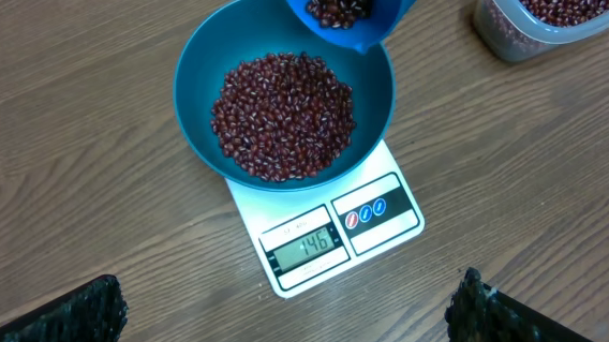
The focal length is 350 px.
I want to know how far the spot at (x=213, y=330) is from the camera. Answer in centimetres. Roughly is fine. Roughly 31 cm.
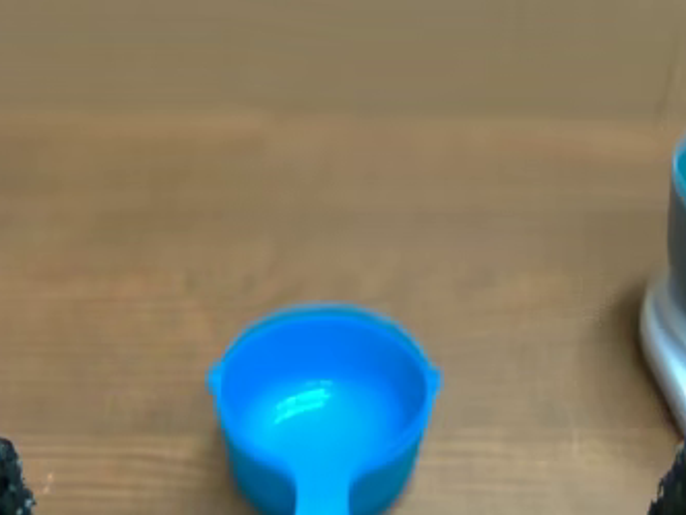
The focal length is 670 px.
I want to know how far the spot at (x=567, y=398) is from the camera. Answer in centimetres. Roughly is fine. Roughly 33 cm.
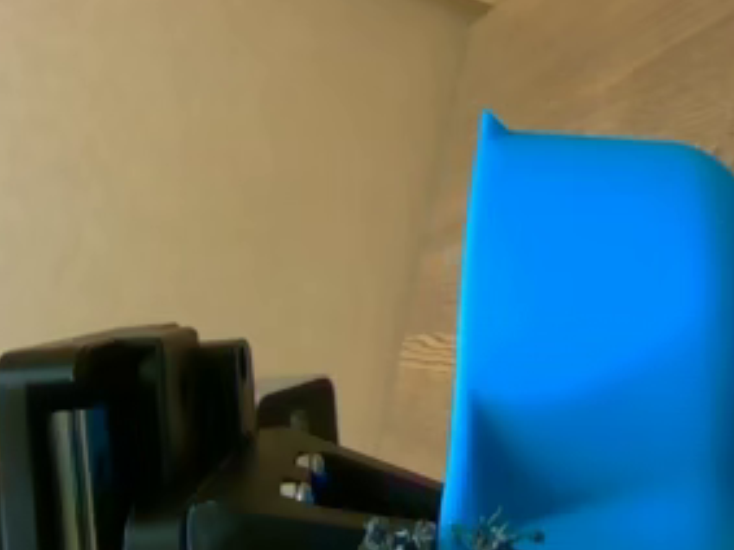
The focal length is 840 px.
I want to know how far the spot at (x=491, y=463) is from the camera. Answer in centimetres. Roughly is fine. Roughly 11 cm.
